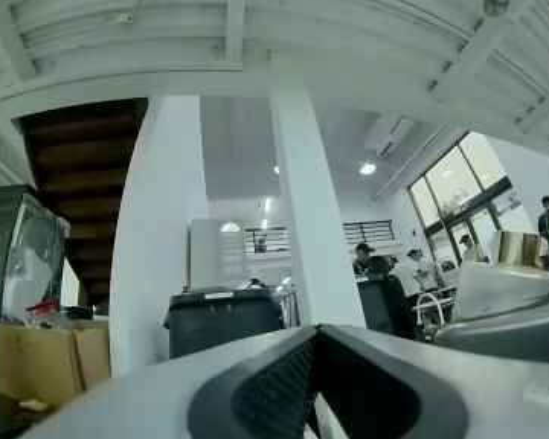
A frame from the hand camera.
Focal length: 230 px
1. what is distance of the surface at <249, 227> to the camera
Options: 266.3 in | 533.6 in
266.3 in
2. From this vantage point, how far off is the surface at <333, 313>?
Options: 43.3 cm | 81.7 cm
81.7 cm
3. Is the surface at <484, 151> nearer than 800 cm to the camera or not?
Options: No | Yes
Yes
